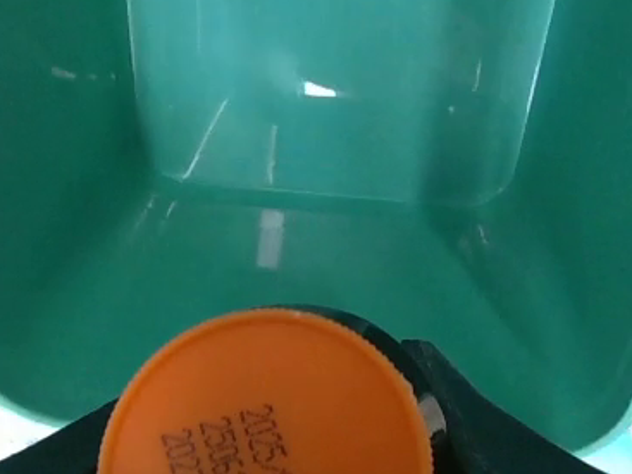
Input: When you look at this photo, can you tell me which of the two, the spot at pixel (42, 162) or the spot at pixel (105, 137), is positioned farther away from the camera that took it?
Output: the spot at pixel (105, 137)
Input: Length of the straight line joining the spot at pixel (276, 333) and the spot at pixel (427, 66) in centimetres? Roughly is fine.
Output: 19 cm
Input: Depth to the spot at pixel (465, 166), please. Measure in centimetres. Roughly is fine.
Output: 26 cm
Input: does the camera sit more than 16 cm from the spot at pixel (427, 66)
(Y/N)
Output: Y
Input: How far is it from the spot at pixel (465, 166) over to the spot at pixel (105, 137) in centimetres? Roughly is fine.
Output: 13 cm
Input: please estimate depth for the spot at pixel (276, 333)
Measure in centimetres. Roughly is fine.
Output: 7 cm
